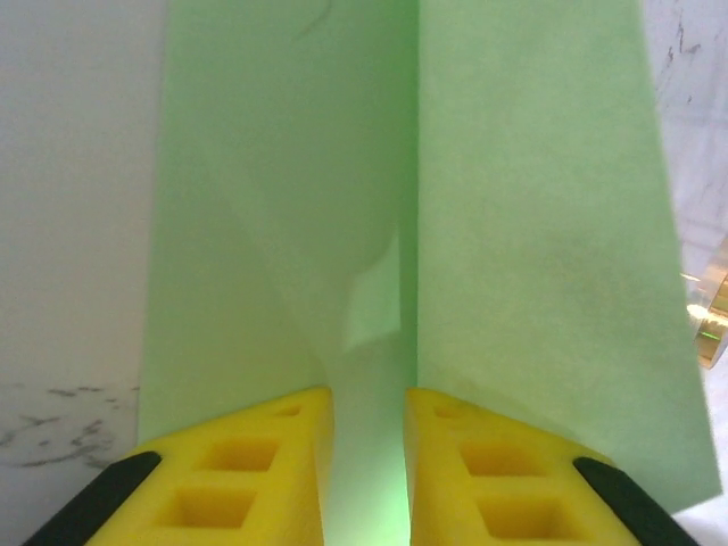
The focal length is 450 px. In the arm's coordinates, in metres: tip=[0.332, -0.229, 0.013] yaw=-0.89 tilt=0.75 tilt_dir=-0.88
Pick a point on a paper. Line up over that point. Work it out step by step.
Paper: at (554, 319)
Where the gripper would land: (354, 399)
Gap right in the image ≈ 0.018 m
Gap up in the image ≈ 0.030 m
Image right, in the arm's axes = (cos(yaw), sin(yaw)) = (cos(-0.89), sin(-0.89)) = (0.629, -0.777)
Image up, in the arm's axes = (-sin(yaw), cos(yaw)) = (0.777, 0.629)
Move = gap right × image right + gap up × image up = 0.018 × (0.629, -0.777) + 0.030 × (0.777, 0.629) = (0.035, 0.005) m
New position = tip + move = (0.332, -0.229) + (0.035, 0.005) = (0.367, -0.224) m
Distance to move = √(0.035² + 0.005²) = 0.035 m
Lined up before moving (within 0.02 m)? 0.035 ≥ 0.02, so no
